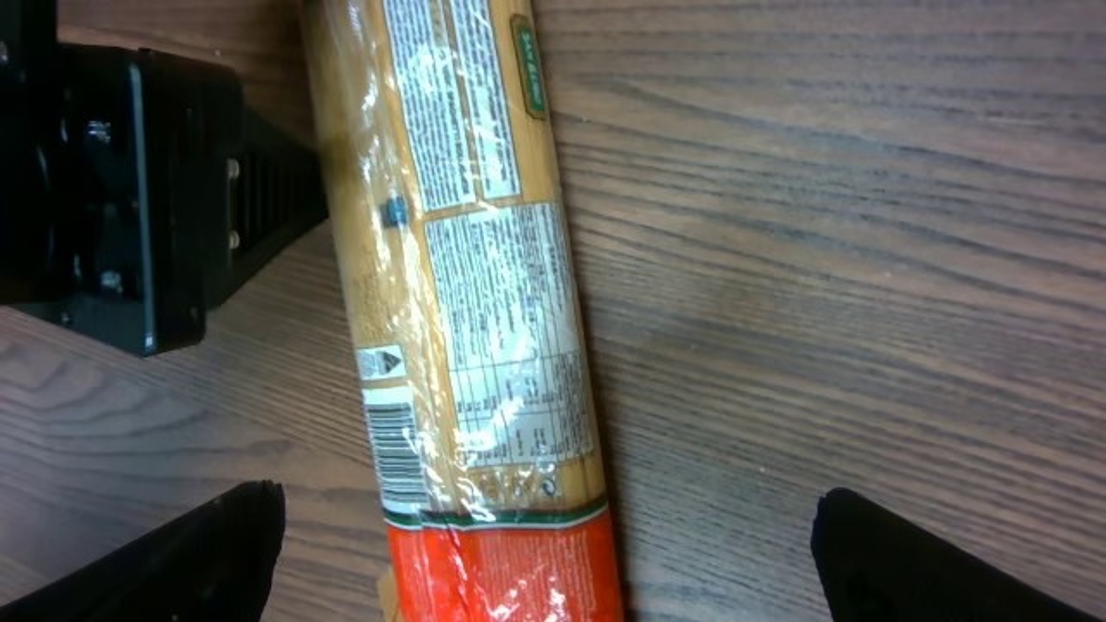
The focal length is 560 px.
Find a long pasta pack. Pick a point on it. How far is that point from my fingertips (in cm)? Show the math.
Where the fingertips would meet: at (546, 514), depth ≈ 9.5 cm
Long pasta pack: at (427, 85), depth ≈ 17.2 cm
Ahead = object depth - fingertip depth = 17.2 - 9.5 = 7.7 cm
Right of the fingertips ≈ -3.7 cm
Down from the fingertips ≈ -10.4 cm
Distance = sqrt(ahead^2 + right^2 + down^2) = sqrt(7.7^2 + (-3.7)^2 + (-10.4)^2) = 13.5 cm
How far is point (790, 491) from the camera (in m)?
0.181
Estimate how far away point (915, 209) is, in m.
0.164
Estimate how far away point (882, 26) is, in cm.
16.4
